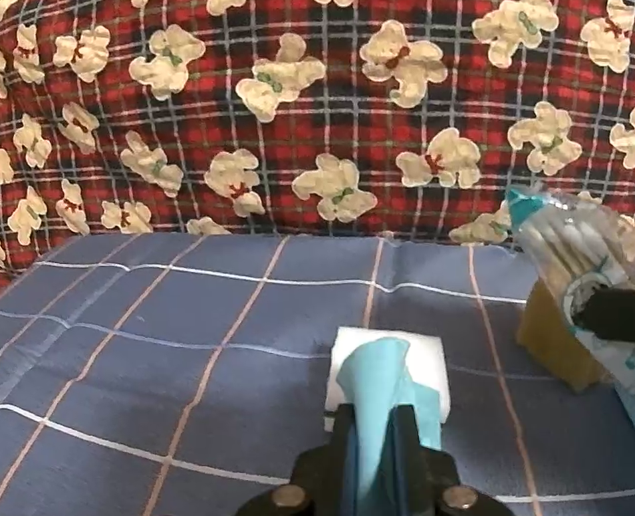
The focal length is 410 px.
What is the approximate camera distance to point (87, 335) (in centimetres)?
26.5

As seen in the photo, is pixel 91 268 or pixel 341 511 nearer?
pixel 341 511

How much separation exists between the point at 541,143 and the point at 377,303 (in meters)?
0.215

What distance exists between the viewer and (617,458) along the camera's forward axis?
0.157m

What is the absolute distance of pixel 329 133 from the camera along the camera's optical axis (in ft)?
1.146

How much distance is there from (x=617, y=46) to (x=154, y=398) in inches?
18.13

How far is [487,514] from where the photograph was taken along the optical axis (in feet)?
0.204

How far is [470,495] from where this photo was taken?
0.227 ft

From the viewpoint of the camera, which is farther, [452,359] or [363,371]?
[452,359]

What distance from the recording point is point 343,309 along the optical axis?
0.293m

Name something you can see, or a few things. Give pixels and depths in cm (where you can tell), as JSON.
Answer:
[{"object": "white sponge block", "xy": [346, 345]}, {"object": "light blue cloth", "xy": [377, 392], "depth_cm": 10.6}, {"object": "blue checked sheet", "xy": [119, 365], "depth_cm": 23.7}]

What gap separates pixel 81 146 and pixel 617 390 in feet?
1.797

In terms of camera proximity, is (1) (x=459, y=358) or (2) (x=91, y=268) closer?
(1) (x=459, y=358)

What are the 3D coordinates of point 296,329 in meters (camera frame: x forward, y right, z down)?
(0.271, -0.014, 0.047)

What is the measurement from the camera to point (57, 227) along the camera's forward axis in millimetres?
469

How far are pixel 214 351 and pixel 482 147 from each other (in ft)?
0.912

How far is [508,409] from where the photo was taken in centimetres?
20.0

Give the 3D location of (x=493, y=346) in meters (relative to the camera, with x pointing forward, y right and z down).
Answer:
(0.252, 0.118, 0.058)
